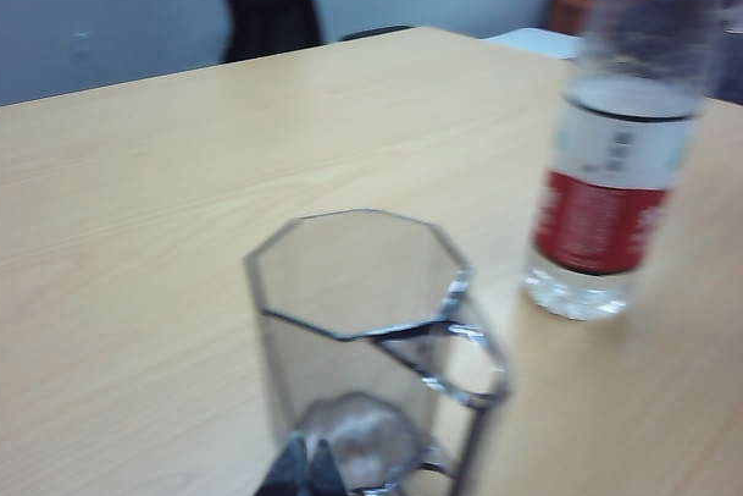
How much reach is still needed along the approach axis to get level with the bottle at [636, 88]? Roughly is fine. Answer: 7 inches
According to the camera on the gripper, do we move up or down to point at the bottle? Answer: Up
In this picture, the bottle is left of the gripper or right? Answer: Right
